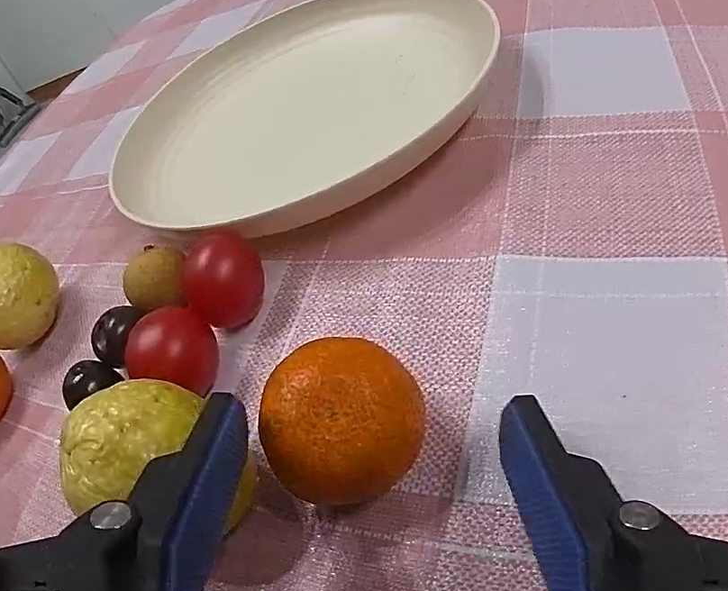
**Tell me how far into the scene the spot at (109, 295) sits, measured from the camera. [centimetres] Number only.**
22.9

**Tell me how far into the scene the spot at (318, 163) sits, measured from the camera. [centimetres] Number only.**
22.9

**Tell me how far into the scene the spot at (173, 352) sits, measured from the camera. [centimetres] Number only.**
15.8

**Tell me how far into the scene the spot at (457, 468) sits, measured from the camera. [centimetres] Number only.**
13.2

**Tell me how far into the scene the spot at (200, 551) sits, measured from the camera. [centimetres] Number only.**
8.1

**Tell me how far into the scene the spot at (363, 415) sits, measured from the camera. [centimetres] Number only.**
11.6

